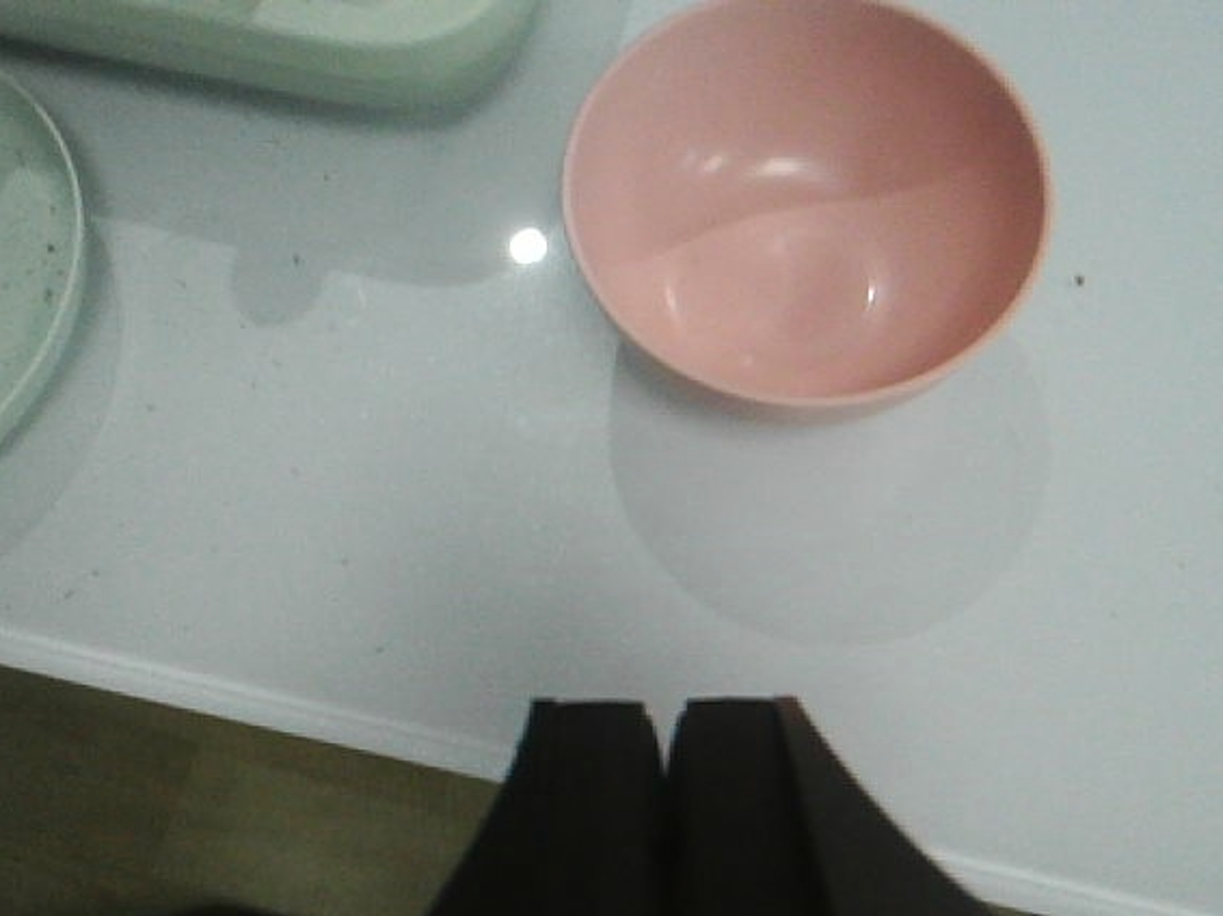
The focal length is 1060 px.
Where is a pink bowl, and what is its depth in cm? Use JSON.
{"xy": [804, 193], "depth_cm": 33.6}
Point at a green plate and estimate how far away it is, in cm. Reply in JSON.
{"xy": [20, 195], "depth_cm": 35.7}
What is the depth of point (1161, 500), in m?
0.324
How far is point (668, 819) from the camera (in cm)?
9.5
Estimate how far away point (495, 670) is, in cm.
30.8
